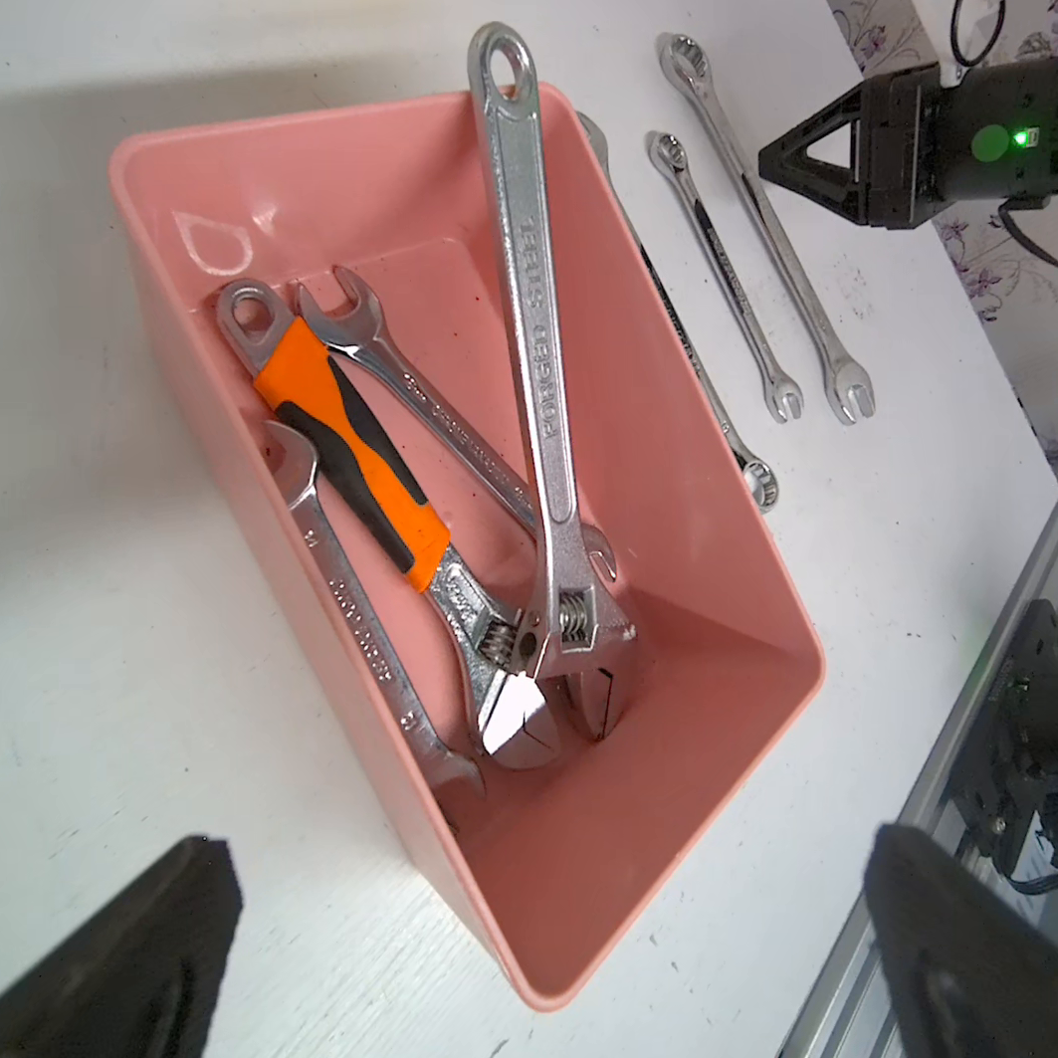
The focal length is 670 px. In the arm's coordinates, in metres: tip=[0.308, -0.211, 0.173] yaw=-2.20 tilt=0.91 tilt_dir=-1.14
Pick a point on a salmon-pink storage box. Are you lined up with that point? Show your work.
Salmon-pink storage box: at (273, 198)
Where the gripper would land if it went straight down: (307, 767)
Gap right in the image: about -0.039 m
Gap up in the image: about 0.164 m
Image right, in the arm's axes = (cos(yaw), sin(yaw)) = (cos(-2.20), sin(-2.20)) = (-0.589, -0.808)
Image up, in the arm's axes = (-sin(yaw), cos(yaw)) = (0.808, -0.589)
Move = gap right * image right + gap up * image up = -0.039 * (-0.589, -0.808) + 0.164 * (0.808, -0.589) = (0.155, -0.065) m
Target = tip + move = (0.308, -0.211) + (0.155, -0.065) = (0.463, -0.276) m
Distance to move = sqrt(0.155^2 + (-0.065)^2) = 0.168 m
Lined up (within 0.02 m)? 0.168 >= 0.02, so no
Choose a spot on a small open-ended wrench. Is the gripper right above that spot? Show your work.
Small open-ended wrench: at (293, 455)
Where the gripper would land if it went straight down: (307, 767)
Gap right in the image: about -0.018 m
Gap up in the image: about 0.098 m
Image right, in the arm's axes = (cos(yaw), sin(yaw)) = (cos(-2.20), sin(-2.20)) = (-0.589, -0.808)
Image up, in the arm's axes = (-sin(yaw), cos(yaw)) = (0.808, -0.589)
Move = gap right * image right + gap up * image up = -0.018 * (-0.589, -0.808) + 0.098 * (0.808, -0.589) = (0.090, -0.043) m
Target = tip + move = (0.308, -0.211) + (0.090, -0.043) = (0.398, -0.254) m
Distance to move = sqrt(0.090^2 + (-0.043)^2) = 0.100 m
Lined up (within 0.02 m)? 0.100 >= 0.02, so no
